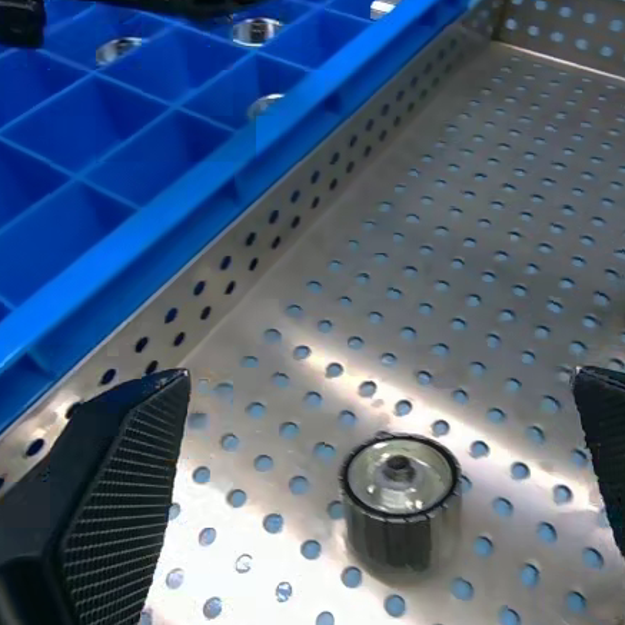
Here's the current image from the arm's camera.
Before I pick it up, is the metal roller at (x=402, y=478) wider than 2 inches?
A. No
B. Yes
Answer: A. No
